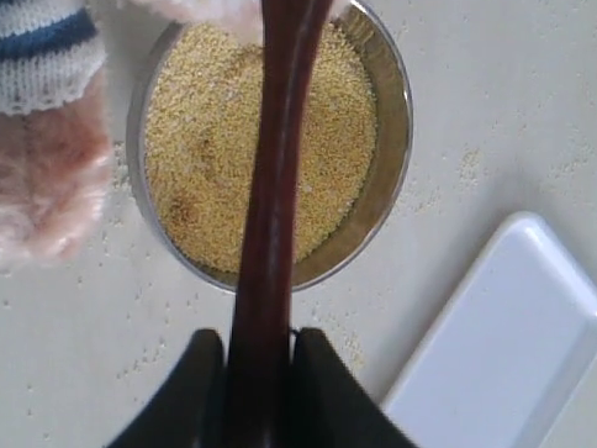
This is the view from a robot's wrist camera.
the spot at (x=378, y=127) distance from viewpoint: 0.301 meters
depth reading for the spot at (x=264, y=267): 0.106 meters
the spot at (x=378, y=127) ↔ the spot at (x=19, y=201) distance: 0.190 meters
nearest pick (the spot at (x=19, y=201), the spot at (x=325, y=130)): the spot at (x=19, y=201)
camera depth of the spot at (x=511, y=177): 0.443 meters
